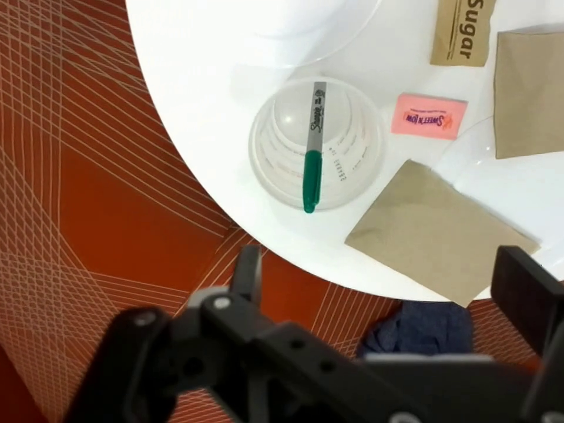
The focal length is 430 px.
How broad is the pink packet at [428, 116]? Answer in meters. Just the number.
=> 0.036
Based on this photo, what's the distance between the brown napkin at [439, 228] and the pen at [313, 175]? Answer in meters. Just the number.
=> 0.193
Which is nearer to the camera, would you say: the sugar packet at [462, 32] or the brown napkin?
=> sugar packet
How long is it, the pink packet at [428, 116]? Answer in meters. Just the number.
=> 0.061
